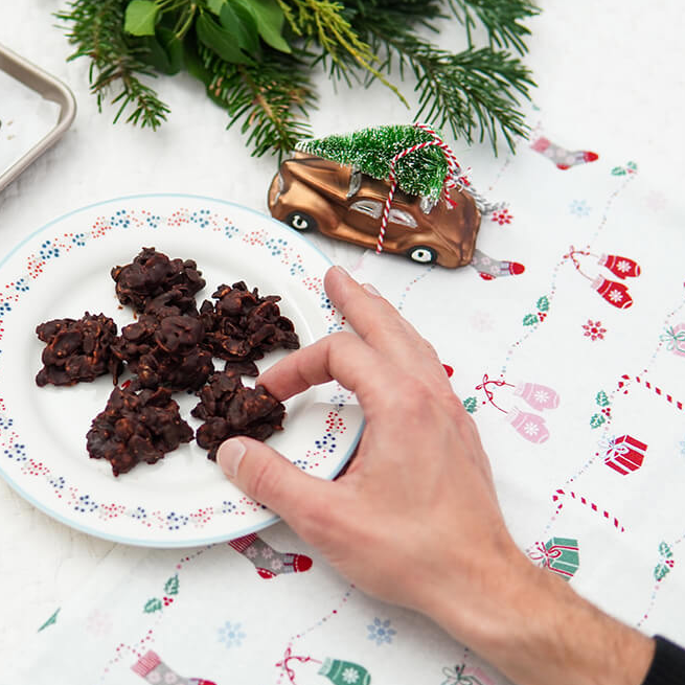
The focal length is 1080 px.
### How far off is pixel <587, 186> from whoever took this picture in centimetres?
~62.5 centimetres.

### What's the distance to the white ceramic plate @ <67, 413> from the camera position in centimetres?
~53.8 centimetres.

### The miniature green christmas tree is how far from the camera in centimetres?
~55.0 centimetres.

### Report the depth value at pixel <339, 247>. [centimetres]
~60.8 centimetres.

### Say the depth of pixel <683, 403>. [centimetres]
~56.2 centimetres.

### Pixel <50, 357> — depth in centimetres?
~53.5 centimetres.

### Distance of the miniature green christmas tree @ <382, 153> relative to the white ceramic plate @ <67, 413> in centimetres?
~20.8 centimetres.

